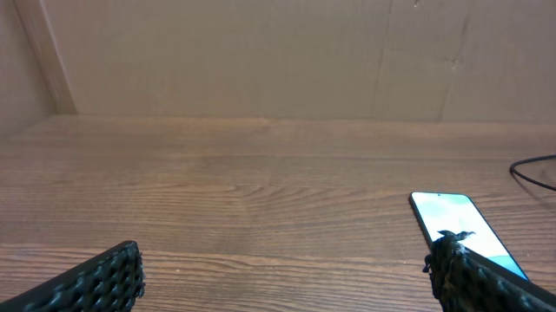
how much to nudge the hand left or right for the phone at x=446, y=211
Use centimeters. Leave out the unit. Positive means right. +20.7
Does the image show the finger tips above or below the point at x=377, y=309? above
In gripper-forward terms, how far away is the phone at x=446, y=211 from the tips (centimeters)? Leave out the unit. 20.9
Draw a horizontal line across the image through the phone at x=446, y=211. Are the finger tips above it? no
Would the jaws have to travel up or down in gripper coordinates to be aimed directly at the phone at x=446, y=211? down
